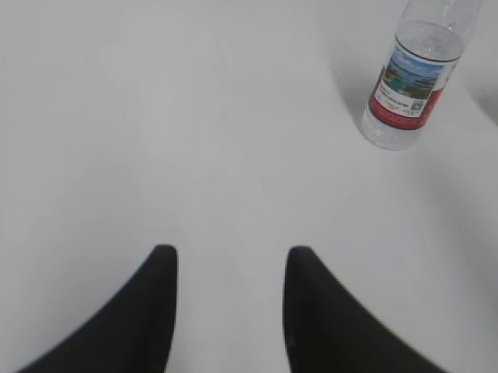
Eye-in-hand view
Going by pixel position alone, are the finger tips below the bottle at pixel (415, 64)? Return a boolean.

true

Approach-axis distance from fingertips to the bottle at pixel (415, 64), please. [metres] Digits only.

0.316

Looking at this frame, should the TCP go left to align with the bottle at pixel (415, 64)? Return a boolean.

false

